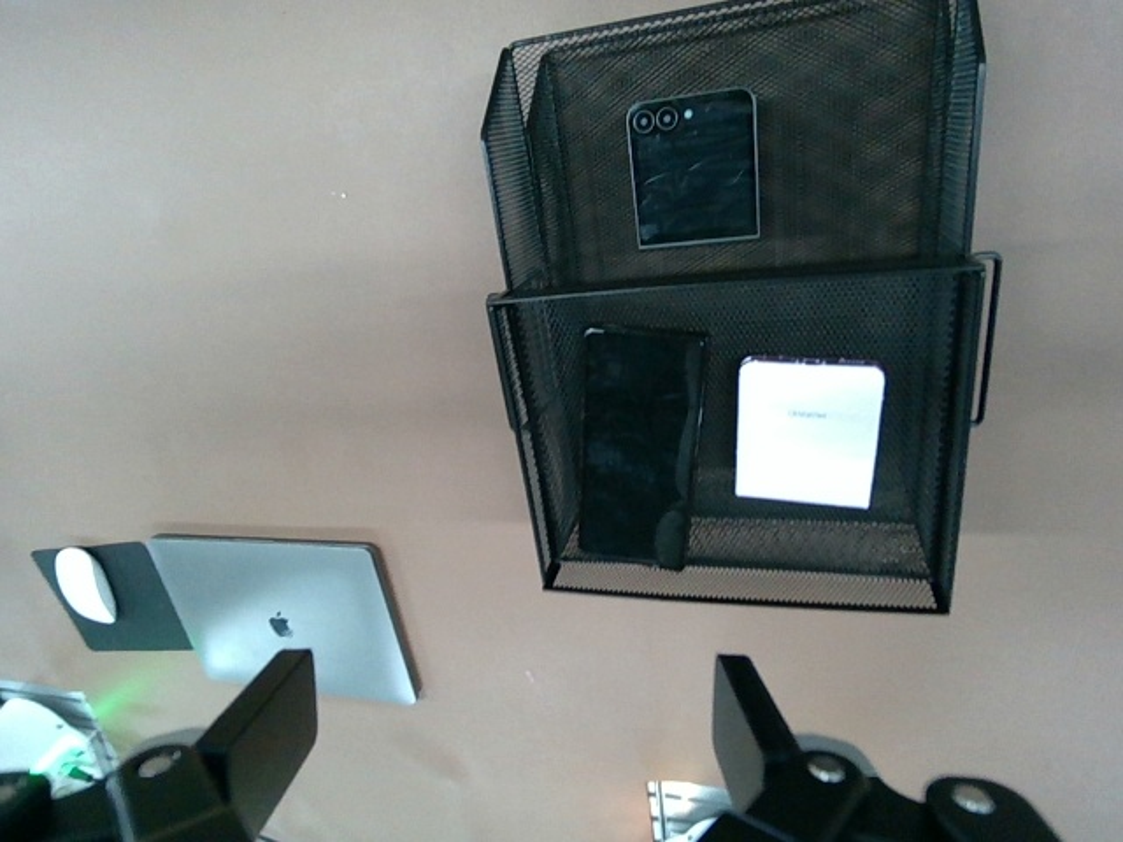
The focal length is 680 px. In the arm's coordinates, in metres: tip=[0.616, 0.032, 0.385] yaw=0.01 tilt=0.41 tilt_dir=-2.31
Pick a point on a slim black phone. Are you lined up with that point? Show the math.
Slim black phone: pixel (644, 381)
Going straight down, the gripper lands at: (667, 357)
Error right in the image ≈ -0.013 m
Error up in the image ≈ -0.016 m
Image right, in the arm's axes = (cos(yaw), sin(yaw)) = (cos(0.01), sin(0.01)) = (1.000, 0.010)
Image up, in the arm's axes = (-sin(yaw), cos(yaw)) = (-0.010, 1.000)
Move = error right · image right + error up · image up = -0.013 · (1.000, 0.010) + (-0.016) · (-0.010, 1.000) = (-0.013, -0.016) m
Target = tip + move = (0.616, 0.032) + (-0.013, -0.016) = (0.603, 0.016) m
Distance to move = √((-0.013)² + (-0.016)²) = 0.021 m
Lined up (within 0.02 m)? 0.021 ≥ 0.02, so no
